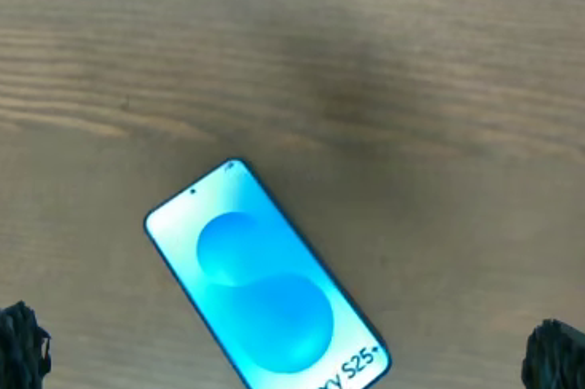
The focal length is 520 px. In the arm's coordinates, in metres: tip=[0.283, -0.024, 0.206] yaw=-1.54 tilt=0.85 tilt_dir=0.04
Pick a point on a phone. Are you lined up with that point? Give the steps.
Phone: pixel (300, 341)
Spot straight below the gripper: (284, 374)
Error right in the picture ~ 0.010 m
Error up in the picture ~ 0.017 m
Picture right, in the arm's axes = (cos(yaw), sin(yaw)) = (cos(-1.54), sin(-1.54)) = (0.031, -1.000)
Picture up, in the arm's axes = (-sin(yaw), cos(yaw)) = (1.000, 0.031)
Move = error right * picture right + error up * picture up = 0.010 * (0.031, -1.000) + 0.017 * (1.000, 0.031) = (0.017, -0.009) m
Target = tip + move = (0.283, -0.024) + (0.017, -0.009) = (0.300, -0.033) m
Length of the move = sqrt(0.017**2 + (-0.009)**2) = 0.019 m
Lined up (within 0.02 m)? 0.019 < 0.02, so yes
